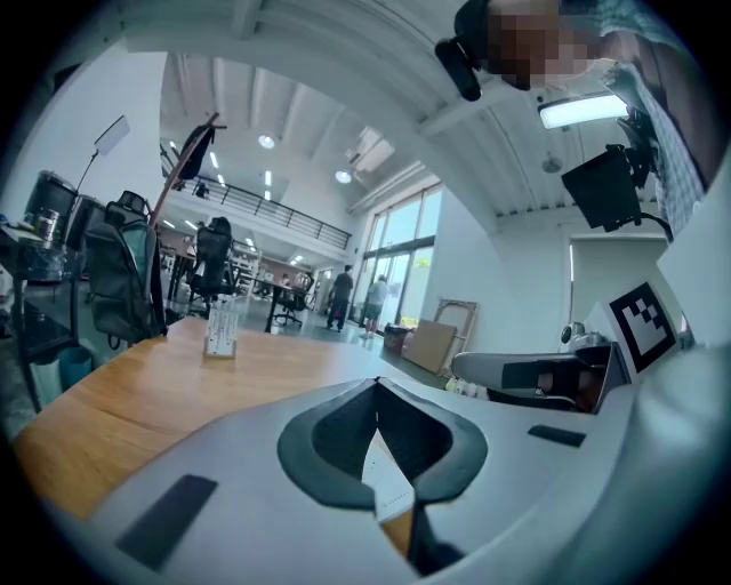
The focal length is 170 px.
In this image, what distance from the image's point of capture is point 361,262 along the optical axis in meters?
5.788

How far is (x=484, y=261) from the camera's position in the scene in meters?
2.486

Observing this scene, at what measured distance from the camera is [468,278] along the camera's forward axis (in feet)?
8.723

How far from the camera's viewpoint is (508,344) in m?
1.923

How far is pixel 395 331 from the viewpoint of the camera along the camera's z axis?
3321 millimetres

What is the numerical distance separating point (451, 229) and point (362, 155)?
3241 millimetres

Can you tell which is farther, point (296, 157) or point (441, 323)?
point (296, 157)

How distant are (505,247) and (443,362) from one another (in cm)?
201.4

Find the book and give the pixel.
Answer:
[384, 475]

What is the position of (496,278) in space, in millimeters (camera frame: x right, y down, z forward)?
(1870, -223, 2286)

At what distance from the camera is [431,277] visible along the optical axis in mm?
3298

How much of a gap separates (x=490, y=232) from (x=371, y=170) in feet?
13.441

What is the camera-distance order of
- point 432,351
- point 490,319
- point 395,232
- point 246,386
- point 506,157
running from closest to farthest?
point 246,386 < point 506,157 < point 490,319 < point 432,351 < point 395,232

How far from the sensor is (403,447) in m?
0.074

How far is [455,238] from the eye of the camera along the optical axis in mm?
3040

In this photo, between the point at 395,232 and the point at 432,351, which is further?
the point at 395,232

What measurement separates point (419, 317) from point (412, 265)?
1428 mm

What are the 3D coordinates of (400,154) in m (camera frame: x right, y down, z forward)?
(0.733, -3.675, 3.836)
